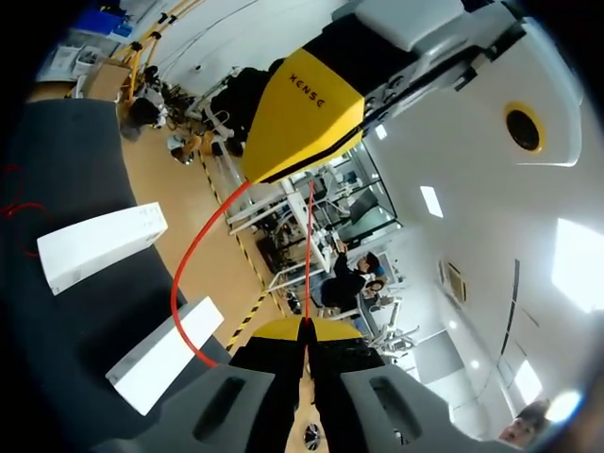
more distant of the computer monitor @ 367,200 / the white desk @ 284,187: The computer monitor.
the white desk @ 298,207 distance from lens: 186.6 centimetres.
